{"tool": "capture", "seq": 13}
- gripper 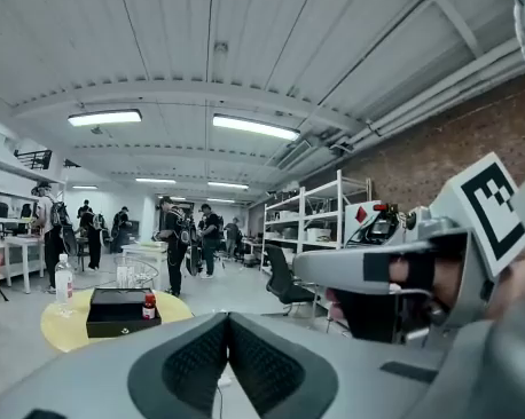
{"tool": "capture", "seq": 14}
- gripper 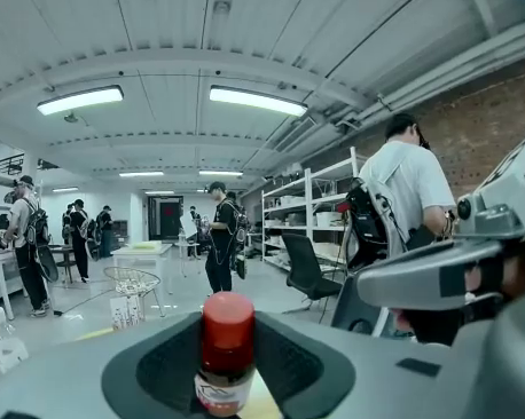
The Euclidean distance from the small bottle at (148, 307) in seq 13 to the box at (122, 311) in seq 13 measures 11 cm.
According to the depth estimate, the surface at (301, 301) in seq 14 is 226 cm from the camera.
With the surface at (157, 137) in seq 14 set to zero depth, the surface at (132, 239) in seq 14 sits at 91 cm.
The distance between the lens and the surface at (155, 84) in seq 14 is 173 cm.
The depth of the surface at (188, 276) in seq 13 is 347 cm.
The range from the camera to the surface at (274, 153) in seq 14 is 430 cm.
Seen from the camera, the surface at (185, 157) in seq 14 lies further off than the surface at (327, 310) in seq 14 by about 219 cm.
